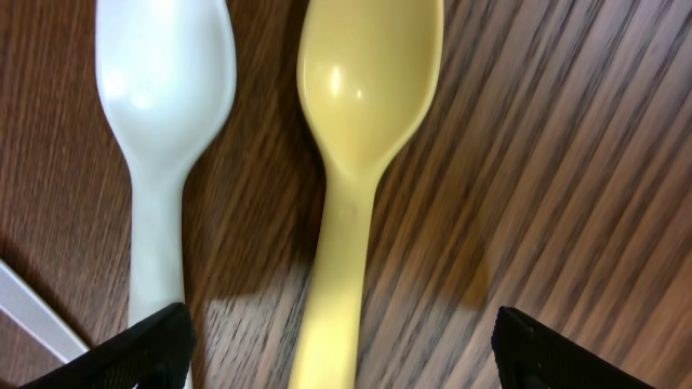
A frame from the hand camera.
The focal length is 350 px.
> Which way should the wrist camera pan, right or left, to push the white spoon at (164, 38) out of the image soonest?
right
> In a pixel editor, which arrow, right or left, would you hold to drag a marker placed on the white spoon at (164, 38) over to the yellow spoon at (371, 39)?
right
